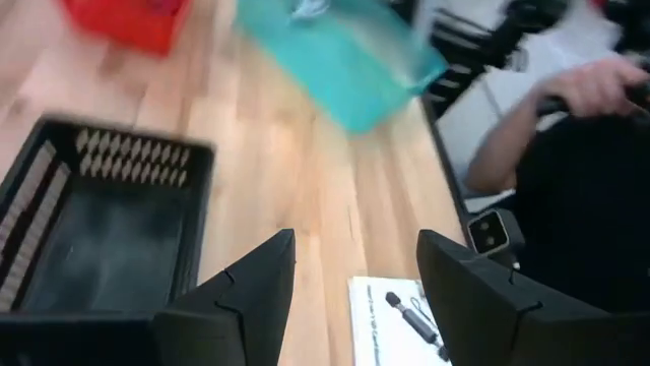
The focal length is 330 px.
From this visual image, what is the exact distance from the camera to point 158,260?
9.60 inches

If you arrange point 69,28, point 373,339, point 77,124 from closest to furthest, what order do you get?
point 77,124 < point 373,339 < point 69,28

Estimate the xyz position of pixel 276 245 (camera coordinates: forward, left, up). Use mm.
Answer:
(90, 14, -17)

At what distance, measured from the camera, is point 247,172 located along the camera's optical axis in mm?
318

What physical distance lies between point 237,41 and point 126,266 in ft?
0.970

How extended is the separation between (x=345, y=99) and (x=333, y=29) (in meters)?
0.191

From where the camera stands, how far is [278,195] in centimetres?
31.8

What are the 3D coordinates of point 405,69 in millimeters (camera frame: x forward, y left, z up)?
(504, -119, 175)

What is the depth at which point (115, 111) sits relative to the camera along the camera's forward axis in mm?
294

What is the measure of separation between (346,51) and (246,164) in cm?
27.0

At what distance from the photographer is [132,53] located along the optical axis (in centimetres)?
33.5

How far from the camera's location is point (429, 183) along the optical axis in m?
0.416

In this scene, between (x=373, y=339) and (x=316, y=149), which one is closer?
(x=373, y=339)

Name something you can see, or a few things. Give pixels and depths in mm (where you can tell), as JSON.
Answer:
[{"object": "person", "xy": [579, 154]}, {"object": "table", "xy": [355, 244], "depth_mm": 325}]

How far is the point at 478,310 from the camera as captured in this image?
0.071m

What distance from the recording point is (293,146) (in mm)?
357

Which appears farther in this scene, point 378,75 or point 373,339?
point 378,75

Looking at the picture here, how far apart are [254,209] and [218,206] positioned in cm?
3.1
